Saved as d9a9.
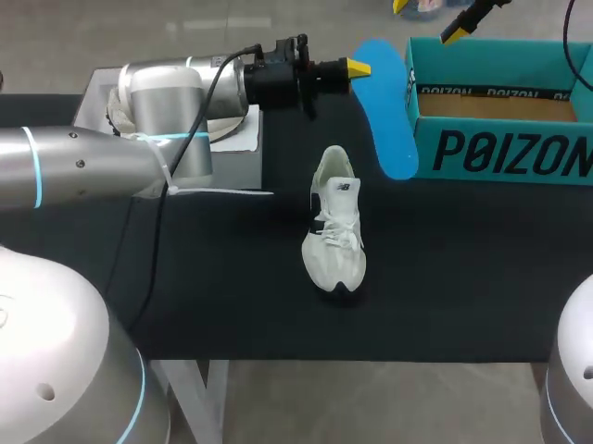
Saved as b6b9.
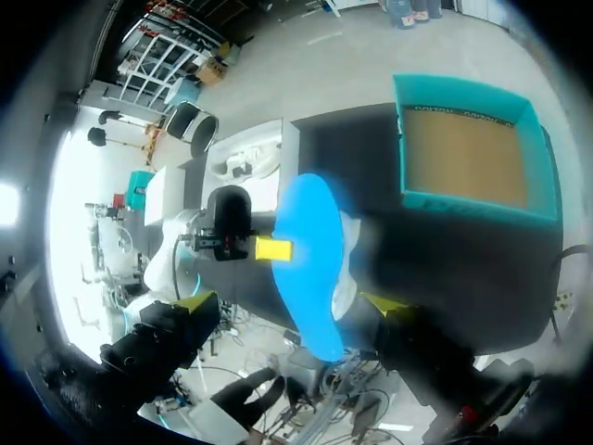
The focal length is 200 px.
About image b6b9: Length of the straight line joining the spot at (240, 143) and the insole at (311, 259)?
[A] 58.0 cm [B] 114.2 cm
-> A
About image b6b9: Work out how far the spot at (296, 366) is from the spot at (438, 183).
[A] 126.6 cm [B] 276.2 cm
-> A
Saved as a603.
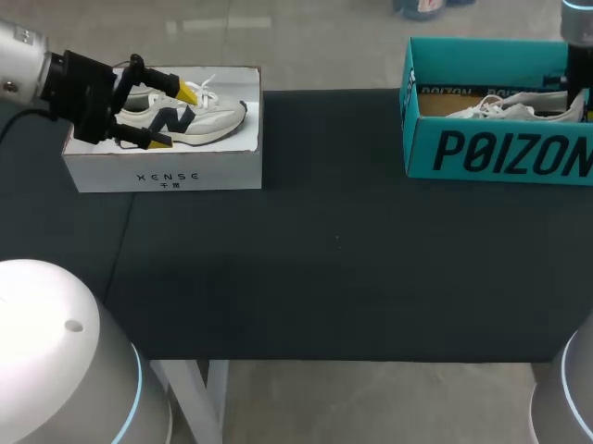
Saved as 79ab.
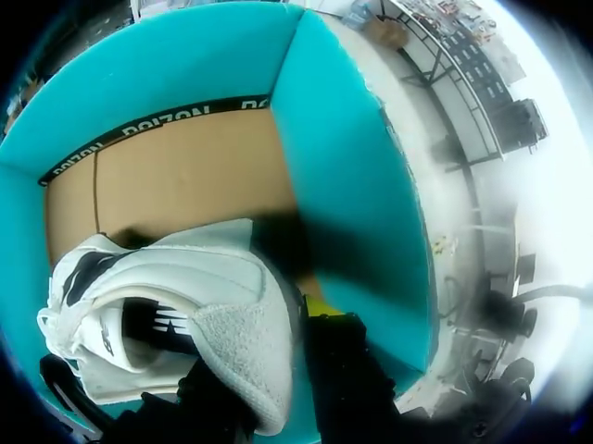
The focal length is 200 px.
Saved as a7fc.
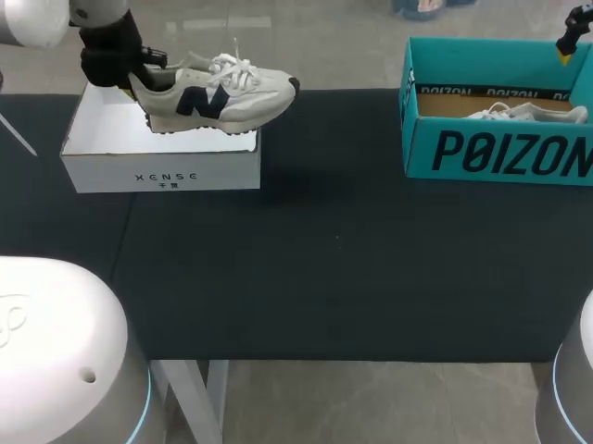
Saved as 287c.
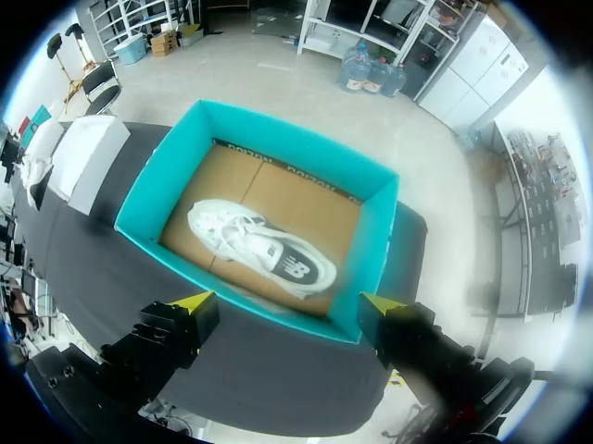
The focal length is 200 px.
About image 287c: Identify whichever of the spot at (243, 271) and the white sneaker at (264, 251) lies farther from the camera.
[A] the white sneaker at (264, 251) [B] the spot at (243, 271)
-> B
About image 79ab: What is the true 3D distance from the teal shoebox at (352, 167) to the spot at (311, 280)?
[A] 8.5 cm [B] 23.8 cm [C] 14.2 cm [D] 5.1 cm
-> C
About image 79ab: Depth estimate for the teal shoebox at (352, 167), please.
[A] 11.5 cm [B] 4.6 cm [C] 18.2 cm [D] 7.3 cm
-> A
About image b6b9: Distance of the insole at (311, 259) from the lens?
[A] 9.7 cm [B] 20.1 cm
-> B
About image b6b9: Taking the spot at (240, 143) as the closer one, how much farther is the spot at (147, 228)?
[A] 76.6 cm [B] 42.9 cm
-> A
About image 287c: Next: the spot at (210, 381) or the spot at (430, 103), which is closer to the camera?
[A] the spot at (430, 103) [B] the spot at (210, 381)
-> B
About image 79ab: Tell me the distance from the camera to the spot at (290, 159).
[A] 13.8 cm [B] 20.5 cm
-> B
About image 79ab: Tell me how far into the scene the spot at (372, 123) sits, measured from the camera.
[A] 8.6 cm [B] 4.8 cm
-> A
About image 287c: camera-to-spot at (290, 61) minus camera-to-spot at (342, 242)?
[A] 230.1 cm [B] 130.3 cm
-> B
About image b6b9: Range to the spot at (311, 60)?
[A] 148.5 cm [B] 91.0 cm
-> A
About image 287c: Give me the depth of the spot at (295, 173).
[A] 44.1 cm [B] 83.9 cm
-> A
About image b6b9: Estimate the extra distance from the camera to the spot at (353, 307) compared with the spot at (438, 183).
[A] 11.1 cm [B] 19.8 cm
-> A
